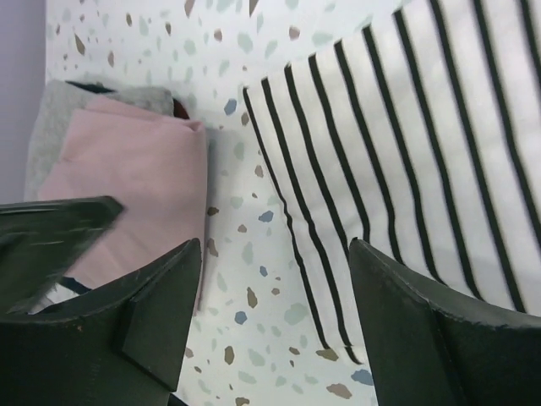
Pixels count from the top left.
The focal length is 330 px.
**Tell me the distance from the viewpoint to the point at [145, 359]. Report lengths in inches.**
Roughly 3.4 inches

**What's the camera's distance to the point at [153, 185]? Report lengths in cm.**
Roughly 28.5 centimeters

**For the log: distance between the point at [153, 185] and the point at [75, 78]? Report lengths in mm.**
Roughly 251 millimeters

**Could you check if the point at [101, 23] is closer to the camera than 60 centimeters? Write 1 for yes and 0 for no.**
1

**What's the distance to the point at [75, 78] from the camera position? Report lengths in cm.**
Roughly 42.1 centimeters

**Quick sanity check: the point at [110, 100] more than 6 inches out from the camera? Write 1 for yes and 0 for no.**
1

